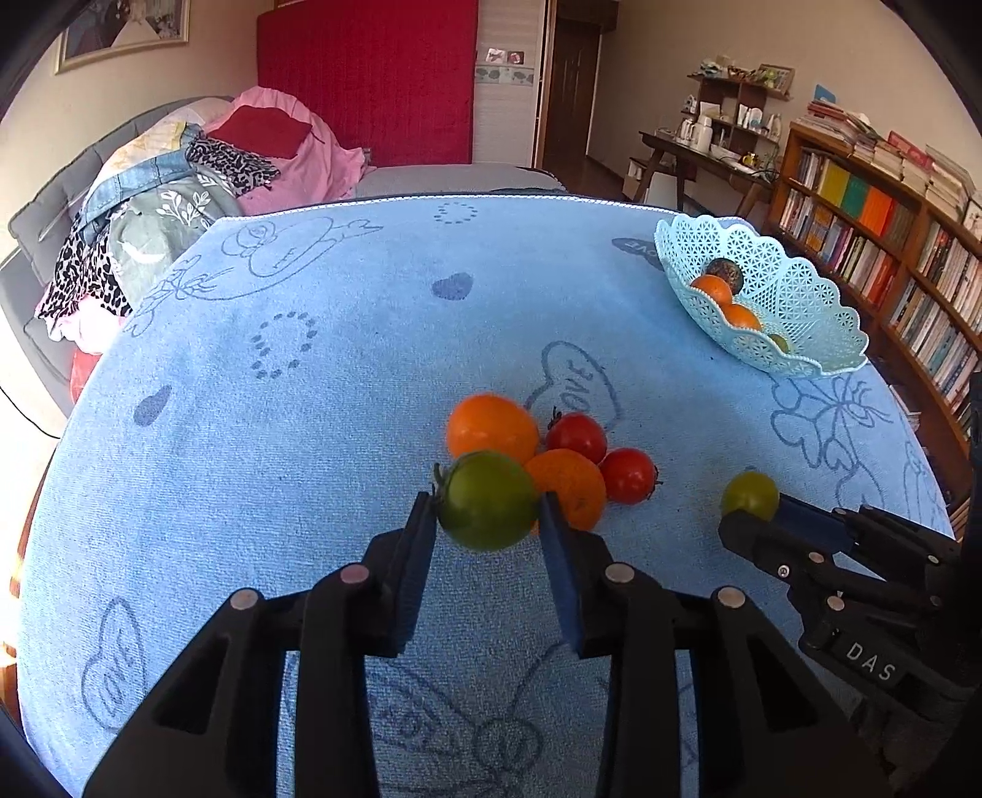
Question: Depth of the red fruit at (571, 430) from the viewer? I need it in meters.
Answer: 0.170 m

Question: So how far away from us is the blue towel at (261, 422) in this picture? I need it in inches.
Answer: 7.2 in

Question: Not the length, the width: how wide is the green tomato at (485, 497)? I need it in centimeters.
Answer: 3.2 cm

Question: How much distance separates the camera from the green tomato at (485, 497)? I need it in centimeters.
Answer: 11.3 cm

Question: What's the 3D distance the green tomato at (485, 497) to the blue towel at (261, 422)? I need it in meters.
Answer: 0.145 m

